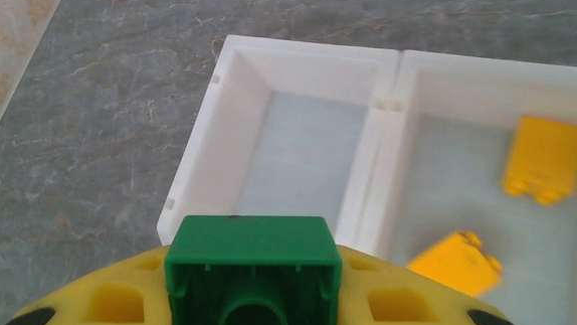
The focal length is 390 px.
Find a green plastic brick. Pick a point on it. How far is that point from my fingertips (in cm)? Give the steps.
Where the fingertips would meet: at (260, 266), depth ~ 9.3 cm
Green plastic brick: at (254, 282), depth ~ 6.8 cm
Ahead = object depth - fingertip depth = 6.8 - 9.3 = -2.5 cm
Right of the fingertips ~ -0.1 cm
Down from the fingertips ~ -0.7 cm
Total distance = sqrt(ahead**2 + right**2 + down**2) = sqrt((-2.5)**2 + (-0.1)**2 + (-0.7)**2) = 2.6 cm
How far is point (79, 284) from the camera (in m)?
0.070
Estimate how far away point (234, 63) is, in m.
0.276
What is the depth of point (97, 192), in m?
0.381
